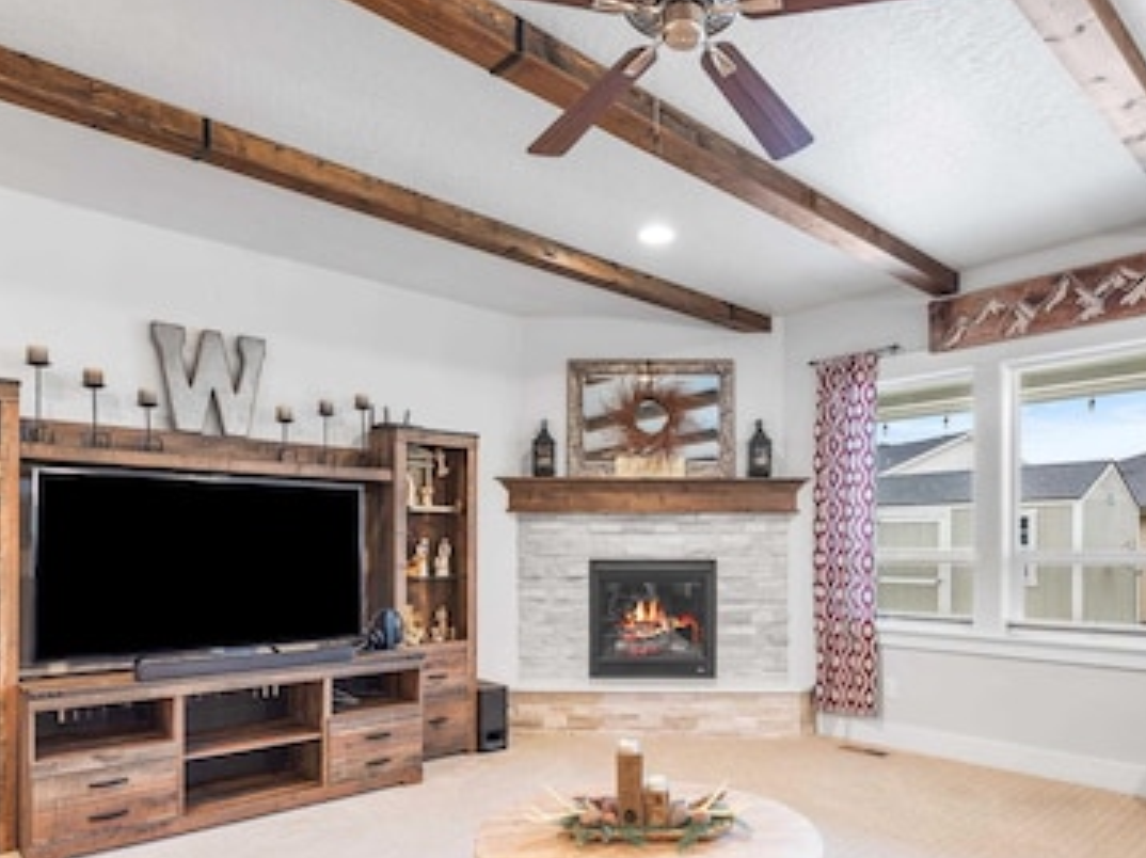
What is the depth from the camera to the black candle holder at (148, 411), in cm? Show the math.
Opposite edges: (147, 388), (151, 451)
Actual span parallel to the image plane ≈ 28.4 cm
Span in pixels = sqrt((151 - 147)^2 + (451 - 388)^2) = 63 px
Focal length ≈ 840 px
Depth = focal length * actual span / span in pixels = 840 * 28.4 / 63 = 378.7 cm
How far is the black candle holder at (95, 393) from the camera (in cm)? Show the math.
Opposite edges: (92, 367), (99, 446)
Actual span parallel to the image plane ≈ 35.2 cm
Span in pixels = sqrt((99 - 92)^2 + (446 - 367)^2) = 79 px
Depth = focal length * actual span / span in pixels = 840 * 35.2 / 79 = 374.3 cm
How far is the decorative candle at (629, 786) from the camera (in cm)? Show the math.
Opposite edges: (629, 738), (629, 823)
Actual span parallel to the image plane ≈ 22.3 cm
Span in pixels = 823 - 738 = 85 px
Depth = focal length * actual span / span in pixels = 840 * 22.3 / 85 = 220.4 cm
